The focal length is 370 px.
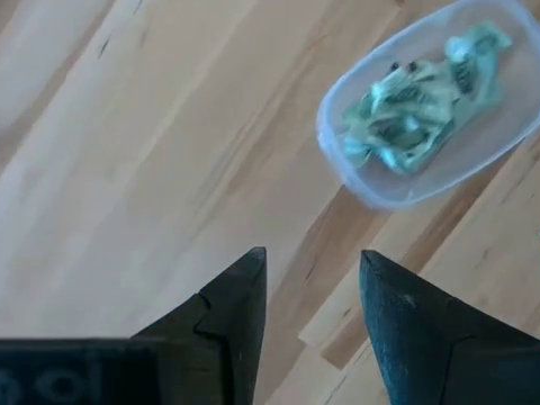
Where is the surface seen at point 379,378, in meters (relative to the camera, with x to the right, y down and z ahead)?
(0.087, 0.139, 0.281)

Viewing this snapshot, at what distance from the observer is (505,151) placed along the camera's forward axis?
26.4 centimetres

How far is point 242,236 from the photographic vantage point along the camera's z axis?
0.284 m

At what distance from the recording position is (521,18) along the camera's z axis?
25.8 cm

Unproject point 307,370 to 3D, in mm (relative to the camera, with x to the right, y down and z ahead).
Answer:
(30, 133, 286)

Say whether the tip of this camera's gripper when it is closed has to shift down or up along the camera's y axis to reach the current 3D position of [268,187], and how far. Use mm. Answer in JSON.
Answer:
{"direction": "up", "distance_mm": 32}

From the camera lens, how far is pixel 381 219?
27.4 cm

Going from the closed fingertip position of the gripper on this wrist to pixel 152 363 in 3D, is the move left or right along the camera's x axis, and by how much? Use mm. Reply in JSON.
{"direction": "left", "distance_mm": 26}

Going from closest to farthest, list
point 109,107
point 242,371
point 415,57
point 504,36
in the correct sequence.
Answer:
point 242,371 → point 504,36 → point 415,57 → point 109,107

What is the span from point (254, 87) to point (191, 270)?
15.0 cm

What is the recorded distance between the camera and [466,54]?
248 millimetres

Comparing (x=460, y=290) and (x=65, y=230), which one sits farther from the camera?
(x=65, y=230)

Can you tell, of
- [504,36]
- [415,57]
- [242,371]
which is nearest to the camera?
[242,371]

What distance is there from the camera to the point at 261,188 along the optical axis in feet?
0.921

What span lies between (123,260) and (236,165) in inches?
4.65

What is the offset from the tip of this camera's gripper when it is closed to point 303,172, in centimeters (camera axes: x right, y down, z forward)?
(1.1, -4.3, 16.9)

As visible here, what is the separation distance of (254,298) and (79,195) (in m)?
0.259

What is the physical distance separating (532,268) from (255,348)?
0.888 feet

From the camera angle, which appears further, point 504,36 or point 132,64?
point 132,64

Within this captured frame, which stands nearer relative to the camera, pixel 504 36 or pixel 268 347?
pixel 504 36

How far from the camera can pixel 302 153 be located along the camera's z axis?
27.7 cm

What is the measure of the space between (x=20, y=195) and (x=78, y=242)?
60 millimetres

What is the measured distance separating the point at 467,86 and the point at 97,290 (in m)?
0.321

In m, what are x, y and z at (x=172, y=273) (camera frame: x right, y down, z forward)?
(-0.077, 0.056, 0.290)

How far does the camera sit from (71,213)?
0.967ft

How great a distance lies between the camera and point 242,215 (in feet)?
0.929

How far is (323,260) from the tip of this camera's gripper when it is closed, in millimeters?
175
